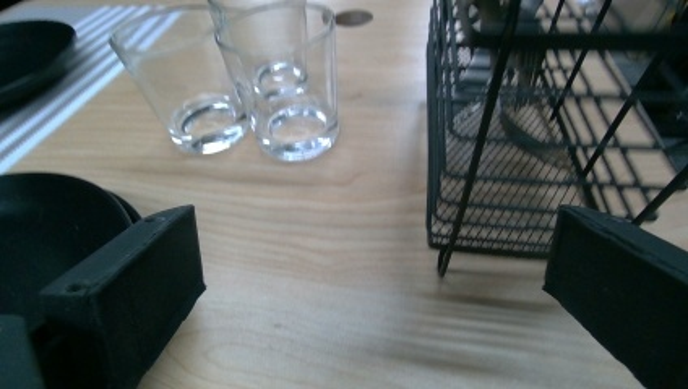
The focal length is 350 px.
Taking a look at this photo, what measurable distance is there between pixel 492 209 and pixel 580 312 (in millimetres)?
133

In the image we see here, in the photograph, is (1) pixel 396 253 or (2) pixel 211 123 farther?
(2) pixel 211 123

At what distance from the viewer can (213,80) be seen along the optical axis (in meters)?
0.23

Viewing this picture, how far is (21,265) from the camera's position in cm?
20.1

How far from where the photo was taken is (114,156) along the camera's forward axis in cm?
27.5

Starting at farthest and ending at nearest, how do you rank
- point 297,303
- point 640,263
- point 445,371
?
point 297,303, point 445,371, point 640,263

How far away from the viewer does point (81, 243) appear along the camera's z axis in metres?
0.20

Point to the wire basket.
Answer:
[550,128]

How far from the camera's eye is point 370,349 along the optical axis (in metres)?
0.16

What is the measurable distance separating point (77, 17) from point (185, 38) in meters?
0.37

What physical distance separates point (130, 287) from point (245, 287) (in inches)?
5.26

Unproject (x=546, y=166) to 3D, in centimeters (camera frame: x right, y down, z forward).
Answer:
(13.2, -1.8, 22.8)

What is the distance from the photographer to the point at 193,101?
0.23 metres

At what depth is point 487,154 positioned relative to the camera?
0.792 feet

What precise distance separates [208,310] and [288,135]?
11.9 centimetres

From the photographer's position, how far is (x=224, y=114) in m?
0.25

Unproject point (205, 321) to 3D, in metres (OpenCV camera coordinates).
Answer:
(-0.070, 0.065, 0.180)

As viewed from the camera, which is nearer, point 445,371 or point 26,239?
point 445,371
